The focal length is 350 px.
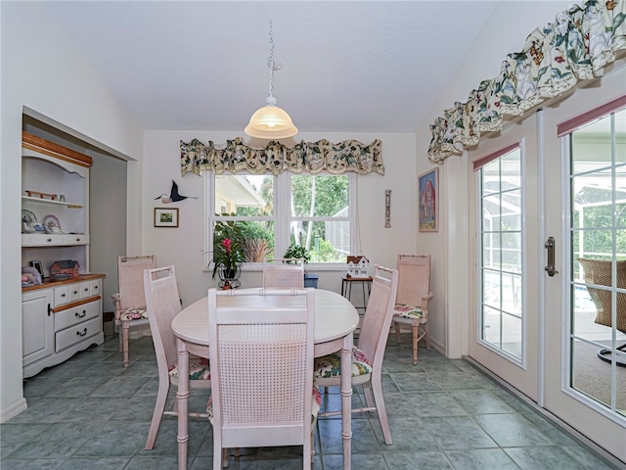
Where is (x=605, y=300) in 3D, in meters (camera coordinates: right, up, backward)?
(1.59, -0.35, -1.88)

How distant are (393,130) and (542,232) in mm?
2440

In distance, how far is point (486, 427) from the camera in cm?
215

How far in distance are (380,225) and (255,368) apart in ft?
10.8

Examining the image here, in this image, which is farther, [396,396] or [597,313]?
[396,396]

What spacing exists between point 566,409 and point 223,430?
2051 millimetres

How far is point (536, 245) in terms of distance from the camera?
2371 mm

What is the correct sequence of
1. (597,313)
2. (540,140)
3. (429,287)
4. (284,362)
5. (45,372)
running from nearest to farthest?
(284,362), (597,313), (540,140), (45,372), (429,287)

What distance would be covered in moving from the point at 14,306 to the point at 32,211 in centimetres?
159

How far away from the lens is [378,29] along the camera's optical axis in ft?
9.35

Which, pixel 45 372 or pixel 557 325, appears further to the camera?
pixel 45 372

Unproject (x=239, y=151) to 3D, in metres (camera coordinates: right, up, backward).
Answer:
(-0.90, 1.02, -4.21)

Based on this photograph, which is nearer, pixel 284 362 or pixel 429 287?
pixel 284 362

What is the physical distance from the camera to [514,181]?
268 cm

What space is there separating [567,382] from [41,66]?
4138 mm

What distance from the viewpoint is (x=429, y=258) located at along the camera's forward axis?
366 centimetres

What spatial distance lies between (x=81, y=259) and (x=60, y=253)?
237 millimetres

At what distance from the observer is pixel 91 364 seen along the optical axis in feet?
10.6

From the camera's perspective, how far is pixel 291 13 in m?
2.71

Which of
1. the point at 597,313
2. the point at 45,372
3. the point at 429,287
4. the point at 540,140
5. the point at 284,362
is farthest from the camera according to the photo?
the point at 429,287

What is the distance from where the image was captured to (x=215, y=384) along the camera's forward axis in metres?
1.36

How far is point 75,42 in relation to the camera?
290 cm

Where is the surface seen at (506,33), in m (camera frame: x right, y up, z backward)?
(1.41, 1.47, -2.54)
